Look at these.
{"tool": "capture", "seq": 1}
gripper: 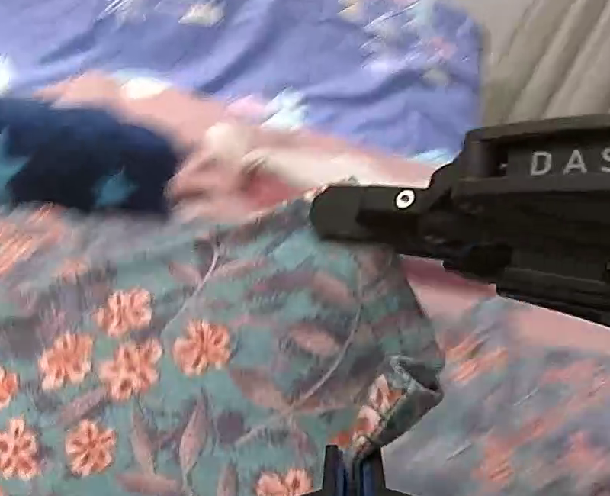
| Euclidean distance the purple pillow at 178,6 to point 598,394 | 95 centimeters |
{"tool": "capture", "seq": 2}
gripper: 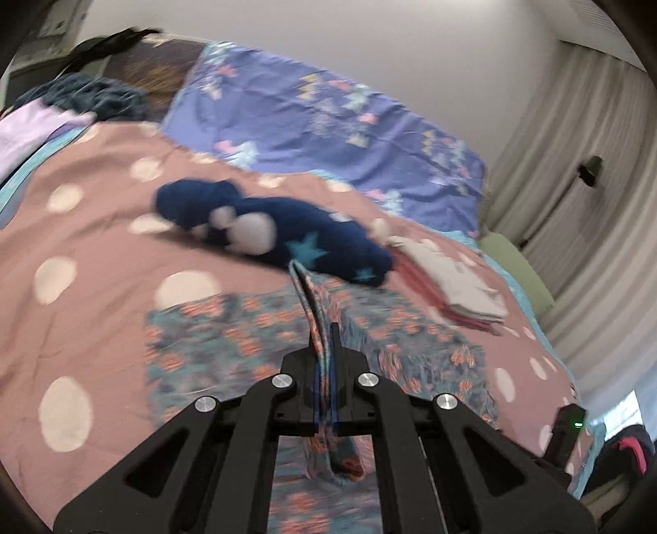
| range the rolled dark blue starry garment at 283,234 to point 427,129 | 102 centimeters |
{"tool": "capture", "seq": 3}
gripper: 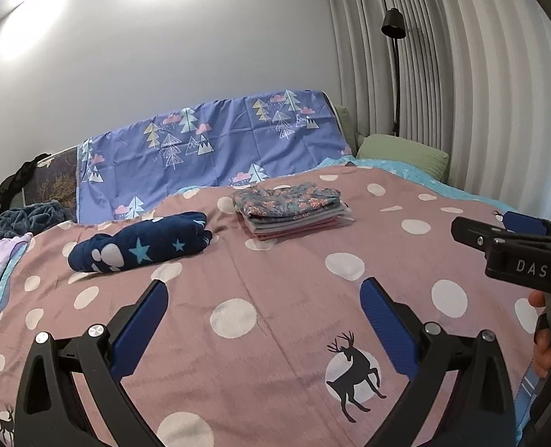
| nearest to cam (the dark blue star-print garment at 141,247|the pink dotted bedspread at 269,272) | The pink dotted bedspread |
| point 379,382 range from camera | 20 centimeters |
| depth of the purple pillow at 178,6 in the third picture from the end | 84 centimeters |
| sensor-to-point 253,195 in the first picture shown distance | 55 centimeters |
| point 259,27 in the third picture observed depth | 109 centimeters |
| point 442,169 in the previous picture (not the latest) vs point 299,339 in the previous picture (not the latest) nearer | Point 299,339 in the previous picture (not the latest) |
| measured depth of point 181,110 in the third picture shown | 103 centimeters |
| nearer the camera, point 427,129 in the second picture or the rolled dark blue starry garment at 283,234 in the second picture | The rolled dark blue starry garment at 283,234 in the second picture |
